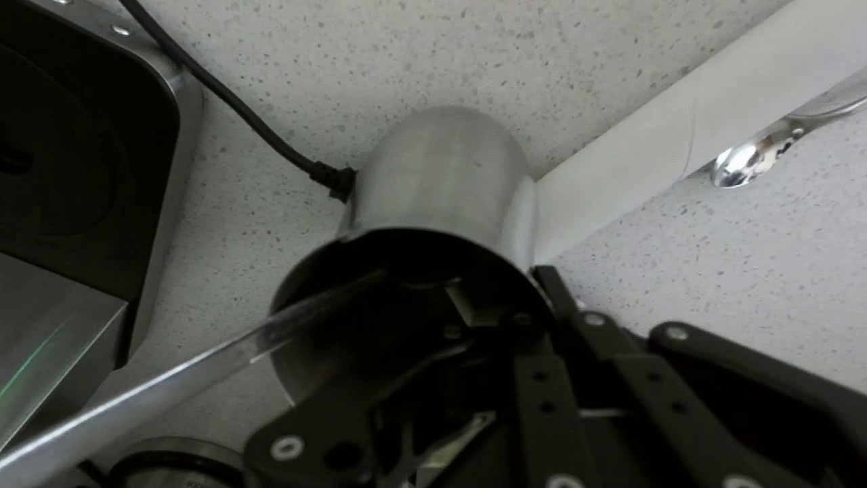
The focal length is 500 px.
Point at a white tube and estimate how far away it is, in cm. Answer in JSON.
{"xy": [802, 51], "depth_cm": 21.7}
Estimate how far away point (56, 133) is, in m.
0.26
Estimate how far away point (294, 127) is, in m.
0.29
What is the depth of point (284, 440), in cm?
8.5
